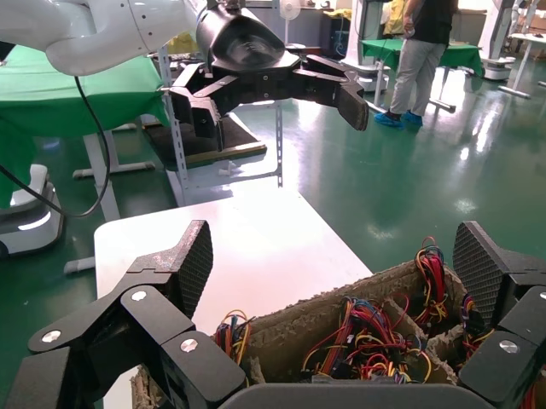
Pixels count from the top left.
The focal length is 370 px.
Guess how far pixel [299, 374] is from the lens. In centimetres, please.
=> 44.5 cm
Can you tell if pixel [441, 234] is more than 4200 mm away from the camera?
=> no
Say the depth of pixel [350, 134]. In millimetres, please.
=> 3350 mm
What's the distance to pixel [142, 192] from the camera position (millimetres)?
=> 2395 mm
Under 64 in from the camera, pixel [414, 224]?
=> no
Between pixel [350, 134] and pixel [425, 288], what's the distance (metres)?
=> 3.010 m
